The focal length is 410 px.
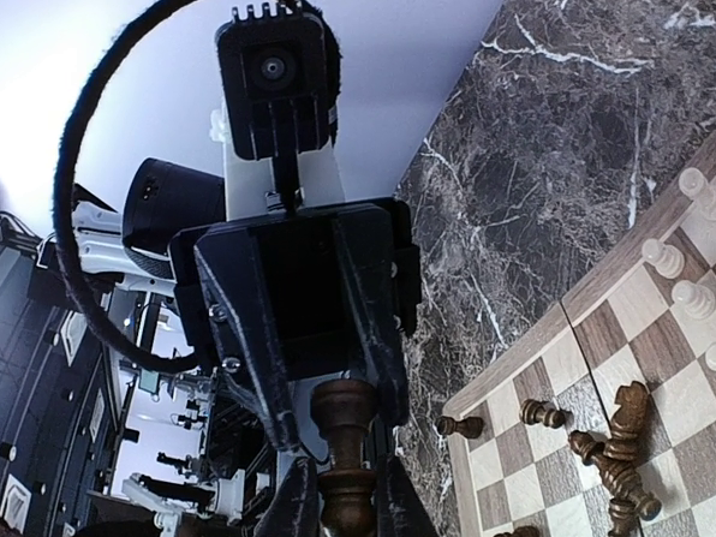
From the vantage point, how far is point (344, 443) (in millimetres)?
87

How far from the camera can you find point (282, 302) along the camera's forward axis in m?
0.157

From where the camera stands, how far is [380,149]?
0.609 m

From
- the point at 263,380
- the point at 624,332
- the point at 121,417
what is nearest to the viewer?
the point at 263,380

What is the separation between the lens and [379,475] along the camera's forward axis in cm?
8.2

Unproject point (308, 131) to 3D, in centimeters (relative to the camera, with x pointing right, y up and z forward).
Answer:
(-1.7, 4.8, 13.8)

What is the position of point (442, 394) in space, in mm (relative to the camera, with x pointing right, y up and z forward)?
(81, -119, 373)

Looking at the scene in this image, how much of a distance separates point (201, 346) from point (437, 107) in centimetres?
50.6

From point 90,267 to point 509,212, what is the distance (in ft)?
1.412

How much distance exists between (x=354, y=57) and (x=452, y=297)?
1.113 feet

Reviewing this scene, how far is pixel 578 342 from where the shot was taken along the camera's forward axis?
0.711 ft

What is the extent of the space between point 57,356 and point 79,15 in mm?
4033

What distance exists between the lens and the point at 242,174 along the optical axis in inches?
6.44

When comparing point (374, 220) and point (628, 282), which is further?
point (628, 282)

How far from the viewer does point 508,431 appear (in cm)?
24.8

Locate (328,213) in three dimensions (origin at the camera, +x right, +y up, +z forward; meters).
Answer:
(-0.011, 0.020, 0.149)

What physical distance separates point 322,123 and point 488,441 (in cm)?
23.7

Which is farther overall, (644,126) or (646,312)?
(644,126)

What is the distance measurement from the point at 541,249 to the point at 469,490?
0.625 ft

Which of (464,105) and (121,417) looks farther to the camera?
(121,417)

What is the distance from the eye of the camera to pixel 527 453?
0.226 metres

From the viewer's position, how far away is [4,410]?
98.75 inches

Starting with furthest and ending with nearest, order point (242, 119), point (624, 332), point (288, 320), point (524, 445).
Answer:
point (524, 445)
point (624, 332)
point (288, 320)
point (242, 119)
